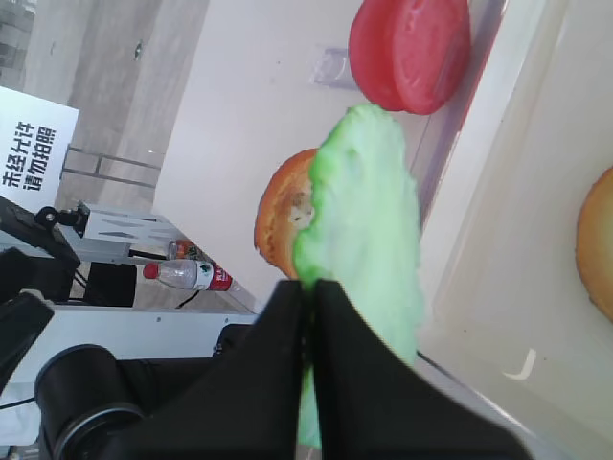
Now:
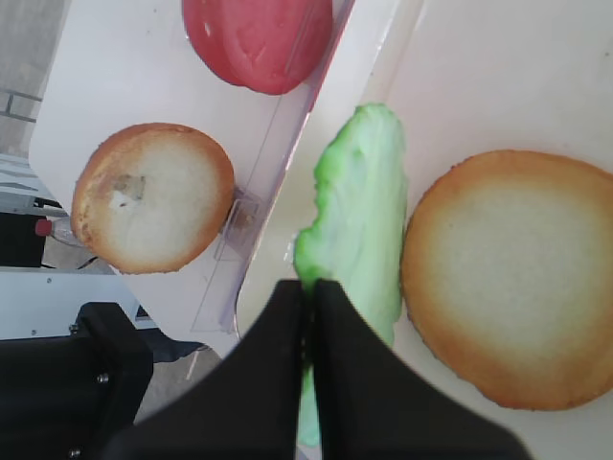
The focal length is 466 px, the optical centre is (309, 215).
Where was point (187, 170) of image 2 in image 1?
hidden
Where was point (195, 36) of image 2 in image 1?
[359, 70]
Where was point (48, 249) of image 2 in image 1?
[138, 296]
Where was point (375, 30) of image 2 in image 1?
[517, 51]
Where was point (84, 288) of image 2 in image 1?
[188, 326]
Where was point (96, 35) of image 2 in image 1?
[219, 90]
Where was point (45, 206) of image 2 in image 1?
[135, 256]
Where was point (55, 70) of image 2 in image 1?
[178, 123]
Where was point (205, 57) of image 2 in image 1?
[367, 88]
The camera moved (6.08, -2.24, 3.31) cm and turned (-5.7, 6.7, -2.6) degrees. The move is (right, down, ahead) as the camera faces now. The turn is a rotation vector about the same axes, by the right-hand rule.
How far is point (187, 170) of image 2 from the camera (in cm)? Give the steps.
In image 1: hidden, so can't triangulate
Depth ≈ 27.5 cm
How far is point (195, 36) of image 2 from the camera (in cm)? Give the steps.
In image 1: (359, 70)
Lens distortion: small
With the camera's turn undone = (359, 70) rotated by (5.7, -6.7, 2.6) degrees = (313, 20)
Shift in x = 313 - 195 = 118 px
Pixels from centre = 313 - 309 = 4 px
Depth = (focal length · move right - pixels from centre · move ahead) / shift = (466 · 6.08 - 4 · 3.31) / 118 = (2833.28 - 13.24) / 118 = 2820.04 / 118 = 23.9 cm
